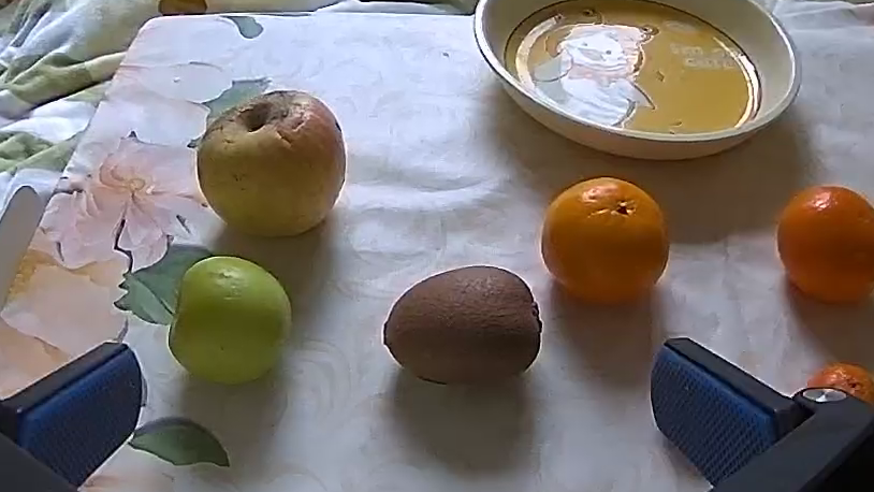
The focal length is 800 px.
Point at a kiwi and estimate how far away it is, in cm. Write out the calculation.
Pixel: (463, 326)
Edge pixels: (383, 332), (539, 319)
Size in the image = sqrt((539 - 383)**2 + (332 - 319)**2) = 157 px
True size ~ 6.1 cm
Depth = focal length * true size / size in the image = 800 * 6.1 / 157 = 31.1 cm
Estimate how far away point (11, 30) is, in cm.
87.6
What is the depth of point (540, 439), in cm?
29.9
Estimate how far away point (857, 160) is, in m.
0.408
